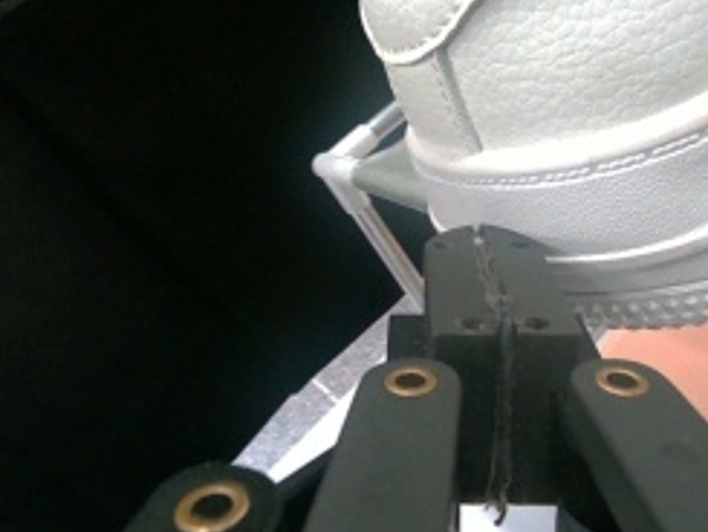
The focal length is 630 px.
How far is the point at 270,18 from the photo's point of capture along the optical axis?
1.087 m

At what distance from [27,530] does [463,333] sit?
122.9 centimetres

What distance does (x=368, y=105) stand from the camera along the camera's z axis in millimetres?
1222

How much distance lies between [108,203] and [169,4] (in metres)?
0.328

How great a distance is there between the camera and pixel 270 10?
1083mm

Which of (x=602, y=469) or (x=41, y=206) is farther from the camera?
(x=41, y=206)

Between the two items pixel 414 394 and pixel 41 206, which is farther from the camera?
pixel 41 206

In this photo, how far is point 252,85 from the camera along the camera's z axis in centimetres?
110.5

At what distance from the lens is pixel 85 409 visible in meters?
1.101

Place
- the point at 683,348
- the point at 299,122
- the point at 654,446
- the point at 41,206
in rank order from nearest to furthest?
the point at 654,446, the point at 683,348, the point at 41,206, the point at 299,122

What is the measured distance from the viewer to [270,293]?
1.230 m

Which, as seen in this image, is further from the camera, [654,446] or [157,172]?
[157,172]

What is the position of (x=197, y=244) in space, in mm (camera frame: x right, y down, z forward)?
(-268, -39, 1136)

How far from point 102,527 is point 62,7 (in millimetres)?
866

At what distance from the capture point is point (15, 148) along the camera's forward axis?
958 mm

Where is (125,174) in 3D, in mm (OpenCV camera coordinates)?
(-361, -147, 1046)

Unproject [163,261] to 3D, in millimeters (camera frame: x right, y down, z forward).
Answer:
(-320, -9, 1113)

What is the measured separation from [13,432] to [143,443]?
0.681 feet

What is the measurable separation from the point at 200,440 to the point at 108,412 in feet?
0.625

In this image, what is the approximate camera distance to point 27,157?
969 mm

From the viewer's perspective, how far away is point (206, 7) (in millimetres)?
1027

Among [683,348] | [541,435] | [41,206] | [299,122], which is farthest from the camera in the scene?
[299,122]
